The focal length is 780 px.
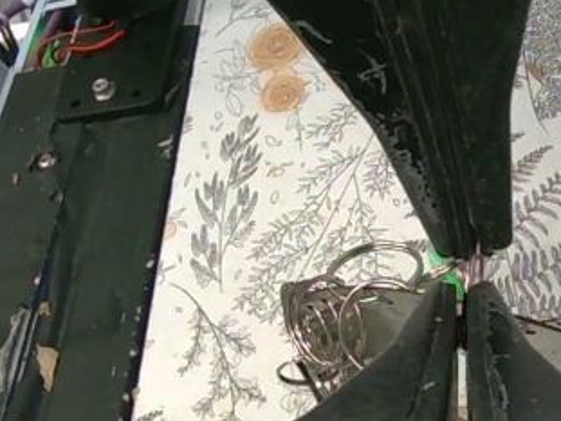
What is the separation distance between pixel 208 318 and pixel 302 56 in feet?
0.568

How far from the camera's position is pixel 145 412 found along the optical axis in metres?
0.391

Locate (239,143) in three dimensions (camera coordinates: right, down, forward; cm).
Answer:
(-2.1, -3.8, 46.2)

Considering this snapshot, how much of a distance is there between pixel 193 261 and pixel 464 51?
1.092 feet

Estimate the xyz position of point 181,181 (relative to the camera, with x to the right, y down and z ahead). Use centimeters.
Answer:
(-5.2, -1.6, 46.2)

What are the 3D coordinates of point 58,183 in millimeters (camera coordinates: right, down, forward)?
(-123, -16, 488)

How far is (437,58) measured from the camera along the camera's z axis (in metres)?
0.107

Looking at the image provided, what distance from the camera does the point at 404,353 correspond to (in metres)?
0.104

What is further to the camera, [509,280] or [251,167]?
[251,167]

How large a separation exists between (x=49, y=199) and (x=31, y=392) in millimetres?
115

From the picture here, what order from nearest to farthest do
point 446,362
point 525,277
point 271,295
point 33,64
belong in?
1. point 446,362
2. point 525,277
3. point 271,295
4. point 33,64

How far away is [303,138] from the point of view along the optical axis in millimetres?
447

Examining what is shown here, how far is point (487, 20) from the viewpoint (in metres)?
0.102

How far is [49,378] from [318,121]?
190 millimetres

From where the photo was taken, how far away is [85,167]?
491 mm

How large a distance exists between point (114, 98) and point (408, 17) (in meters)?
0.422

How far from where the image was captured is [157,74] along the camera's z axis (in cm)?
50.6

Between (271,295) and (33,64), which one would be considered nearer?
(271,295)

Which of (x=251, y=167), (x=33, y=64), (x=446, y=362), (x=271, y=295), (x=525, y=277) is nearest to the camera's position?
(x=446, y=362)

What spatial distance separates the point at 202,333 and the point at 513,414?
1.081 ft

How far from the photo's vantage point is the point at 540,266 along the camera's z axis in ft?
1.160

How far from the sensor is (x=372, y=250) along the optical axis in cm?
39.2

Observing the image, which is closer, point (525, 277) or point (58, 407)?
point (525, 277)
